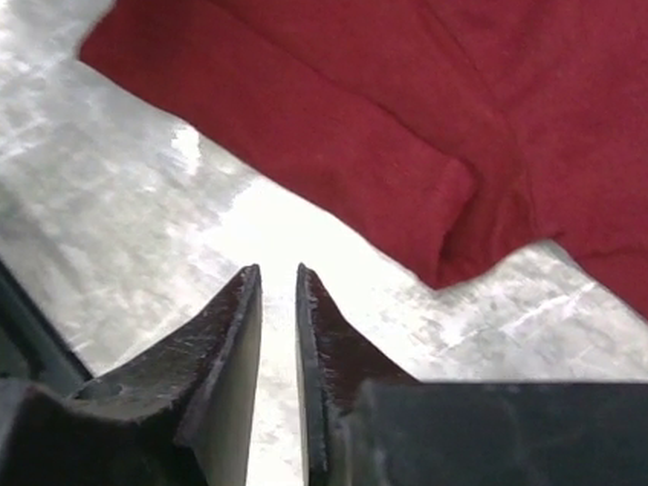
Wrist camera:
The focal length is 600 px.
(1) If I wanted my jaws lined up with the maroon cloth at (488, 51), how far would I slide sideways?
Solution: 7.7 cm to the right
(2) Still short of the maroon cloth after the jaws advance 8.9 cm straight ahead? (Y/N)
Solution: Y
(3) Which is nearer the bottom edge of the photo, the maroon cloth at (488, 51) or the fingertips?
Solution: the fingertips
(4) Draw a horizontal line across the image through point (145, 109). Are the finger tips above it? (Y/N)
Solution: N
